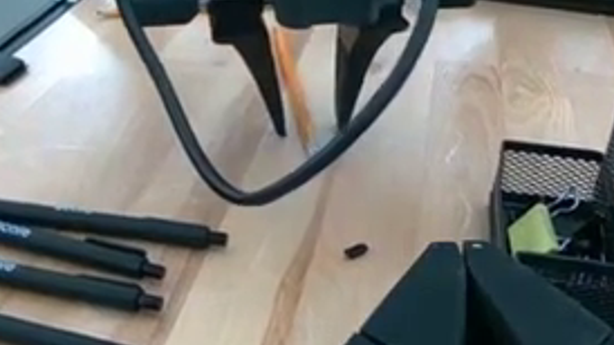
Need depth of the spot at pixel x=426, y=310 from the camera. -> Approx. 8 cm.
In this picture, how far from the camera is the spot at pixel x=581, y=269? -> Approx. 26 cm.
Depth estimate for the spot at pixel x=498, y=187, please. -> Approx. 35 cm.
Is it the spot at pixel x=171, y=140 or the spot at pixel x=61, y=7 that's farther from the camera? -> The spot at pixel x=61, y=7.
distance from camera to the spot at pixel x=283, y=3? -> Approx. 33 cm.
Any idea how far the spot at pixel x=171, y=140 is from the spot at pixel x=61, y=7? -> Approx. 20 cm.
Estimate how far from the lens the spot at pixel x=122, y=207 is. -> Approx. 37 cm.
